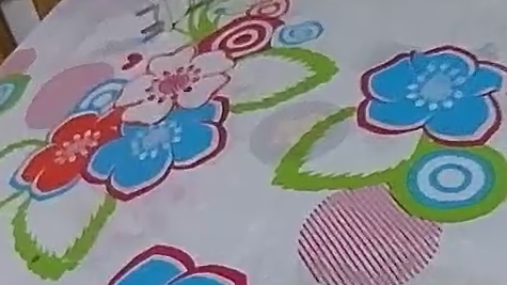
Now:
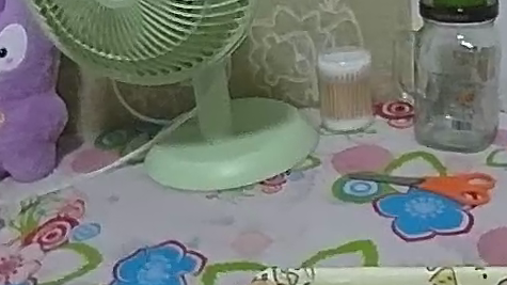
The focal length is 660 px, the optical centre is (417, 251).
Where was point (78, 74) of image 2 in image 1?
out of view
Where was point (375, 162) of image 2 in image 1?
out of view
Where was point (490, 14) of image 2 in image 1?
out of view
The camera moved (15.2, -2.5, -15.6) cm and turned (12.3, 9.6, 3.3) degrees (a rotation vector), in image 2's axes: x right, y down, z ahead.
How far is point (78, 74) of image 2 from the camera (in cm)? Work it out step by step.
Same point in image 1: out of view, so can't triangulate
Depth by eye ~ 65.9 cm
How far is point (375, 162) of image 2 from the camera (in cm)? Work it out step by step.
Same point in image 1: out of view, so can't triangulate
Depth by eye ~ 60.3 cm
